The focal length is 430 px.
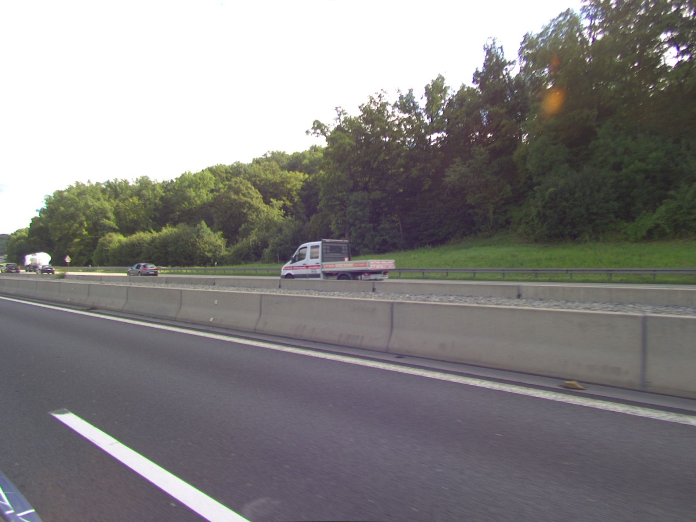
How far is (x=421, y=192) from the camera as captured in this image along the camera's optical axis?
5265 cm

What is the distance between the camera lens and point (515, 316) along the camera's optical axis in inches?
239

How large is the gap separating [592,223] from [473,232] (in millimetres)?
15237

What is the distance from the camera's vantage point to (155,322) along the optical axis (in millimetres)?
11638

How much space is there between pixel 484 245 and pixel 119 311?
131 feet

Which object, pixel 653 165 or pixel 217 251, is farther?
pixel 217 251

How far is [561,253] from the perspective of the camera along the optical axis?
1365 inches

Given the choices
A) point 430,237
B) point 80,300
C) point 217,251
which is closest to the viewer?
point 80,300

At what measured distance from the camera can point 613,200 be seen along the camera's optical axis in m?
37.8

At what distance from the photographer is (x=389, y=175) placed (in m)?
53.7

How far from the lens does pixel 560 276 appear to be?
29.4 m

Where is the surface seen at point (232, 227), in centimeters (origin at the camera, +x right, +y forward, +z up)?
(-2092, 7823, 599)

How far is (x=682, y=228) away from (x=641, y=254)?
284 inches

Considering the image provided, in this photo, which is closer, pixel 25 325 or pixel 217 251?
pixel 25 325

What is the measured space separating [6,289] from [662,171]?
2078 inches

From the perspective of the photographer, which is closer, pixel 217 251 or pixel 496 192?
pixel 496 192

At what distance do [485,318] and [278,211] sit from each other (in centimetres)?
7262

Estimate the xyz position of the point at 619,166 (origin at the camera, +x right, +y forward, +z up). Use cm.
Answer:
(2447, 3989, 831)

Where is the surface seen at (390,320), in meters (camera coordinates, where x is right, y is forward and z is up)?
(0.72, 7.39, -0.98)

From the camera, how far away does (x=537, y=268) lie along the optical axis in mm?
31503

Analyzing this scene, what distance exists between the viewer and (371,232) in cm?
5404

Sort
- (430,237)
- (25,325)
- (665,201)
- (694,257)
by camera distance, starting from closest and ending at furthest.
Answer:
1. (25,325)
2. (694,257)
3. (665,201)
4. (430,237)

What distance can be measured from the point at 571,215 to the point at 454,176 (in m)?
13.4
